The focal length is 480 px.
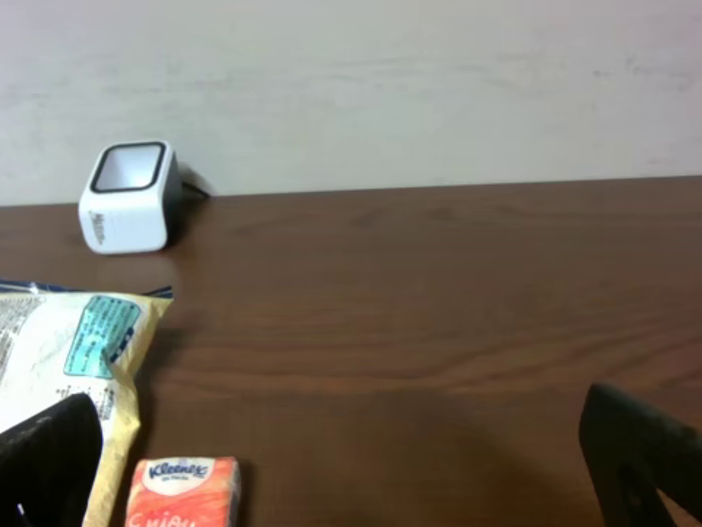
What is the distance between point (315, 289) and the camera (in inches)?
16.76

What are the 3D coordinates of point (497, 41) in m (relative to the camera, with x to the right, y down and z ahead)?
(0.160, -0.242, 0.523)

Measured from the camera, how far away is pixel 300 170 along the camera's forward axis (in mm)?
599

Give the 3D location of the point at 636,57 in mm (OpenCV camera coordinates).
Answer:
(315, -227, 533)

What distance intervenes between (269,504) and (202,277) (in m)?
0.250

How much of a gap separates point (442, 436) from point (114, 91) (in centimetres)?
52.2

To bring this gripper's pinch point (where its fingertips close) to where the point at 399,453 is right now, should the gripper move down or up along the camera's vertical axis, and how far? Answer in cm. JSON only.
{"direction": "down", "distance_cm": 7.6}

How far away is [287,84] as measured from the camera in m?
0.544

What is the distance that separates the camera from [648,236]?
1.572 ft

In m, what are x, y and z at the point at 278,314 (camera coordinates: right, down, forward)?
(-0.061, 0.042, 0.398)

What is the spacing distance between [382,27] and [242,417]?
0.427 metres

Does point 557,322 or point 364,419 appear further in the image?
point 557,322

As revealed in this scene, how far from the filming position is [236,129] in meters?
0.571

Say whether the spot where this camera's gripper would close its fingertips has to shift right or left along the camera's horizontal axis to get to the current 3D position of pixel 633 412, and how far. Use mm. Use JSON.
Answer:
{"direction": "right", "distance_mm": 53}

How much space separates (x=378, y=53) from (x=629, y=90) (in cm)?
29.1

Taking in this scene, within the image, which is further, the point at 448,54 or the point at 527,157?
the point at 527,157

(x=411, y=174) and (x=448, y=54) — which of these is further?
(x=411, y=174)

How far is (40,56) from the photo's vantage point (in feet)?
1.719

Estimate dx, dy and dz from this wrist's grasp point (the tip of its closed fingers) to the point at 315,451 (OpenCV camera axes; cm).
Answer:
(-1.7, 7.7, 18.5)

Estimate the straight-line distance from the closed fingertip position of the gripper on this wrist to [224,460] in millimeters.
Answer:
171

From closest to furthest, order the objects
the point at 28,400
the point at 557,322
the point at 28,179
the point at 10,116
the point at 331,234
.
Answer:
the point at 28,400, the point at 557,322, the point at 331,234, the point at 10,116, the point at 28,179

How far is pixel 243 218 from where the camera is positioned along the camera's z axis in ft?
1.832

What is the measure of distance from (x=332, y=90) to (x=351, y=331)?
30.9cm

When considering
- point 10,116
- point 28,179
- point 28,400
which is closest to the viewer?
point 28,400

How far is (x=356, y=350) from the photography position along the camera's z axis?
13.96 inches

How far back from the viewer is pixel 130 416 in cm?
27.1

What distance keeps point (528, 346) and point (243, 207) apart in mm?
373
